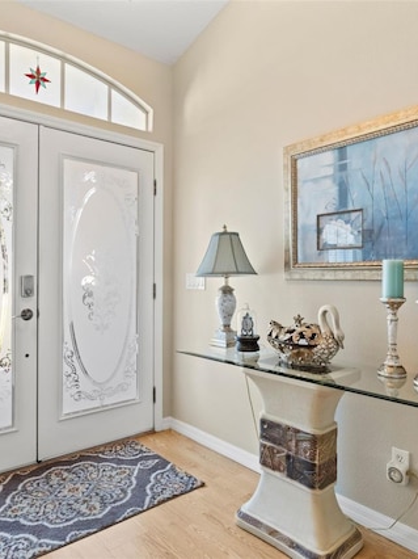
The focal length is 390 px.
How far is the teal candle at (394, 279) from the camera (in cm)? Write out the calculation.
Edges: (393, 259), (392, 299)
True size ≈ 16.2 cm
Size in the image = √((393 - 392)² + (299 - 259)²) = 40 px
Distance from the camera = focal length · true size / size in the image = 390 · 16.2 / 40 = 157.9 cm
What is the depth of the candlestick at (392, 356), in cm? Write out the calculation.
Edges: (390, 299), (392, 379)
True size ≈ 33.6 cm
Size in the image = √((392 - 390)² + (379 - 299)²) = 80 px
Distance from the camera = focal length · true size / size in the image = 390 · 33.6 / 80 = 163.8 cm
